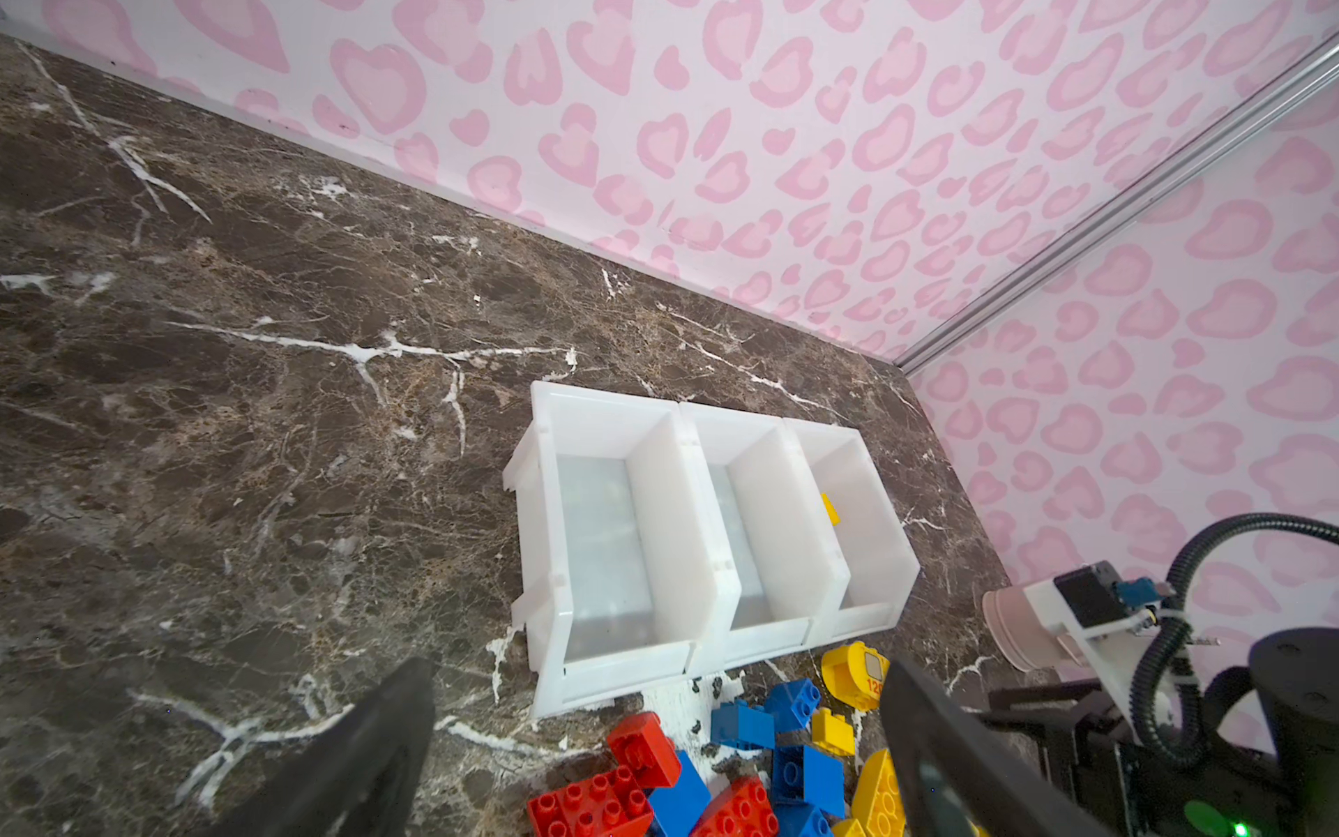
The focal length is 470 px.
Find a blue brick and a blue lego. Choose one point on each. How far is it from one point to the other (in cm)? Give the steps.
Blue brick: pixel (792, 699), depth ≈ 34.8 cm
Blue lego: pixel (741, 725), depth ≈ 31.9 cm
Difference in the image plane ≈ 4.3 cm
Depth difference = 34.8 − 31.9 = 2.9 cm
Distance = √(difference in the image plane² + depth difference²) = √(4.3² + 2.9²) = 5.2 cm
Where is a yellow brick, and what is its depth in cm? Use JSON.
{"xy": [834, 736], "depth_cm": 37.4}
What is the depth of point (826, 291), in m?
0.727
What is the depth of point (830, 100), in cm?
50.2
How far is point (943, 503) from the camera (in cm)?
70.1
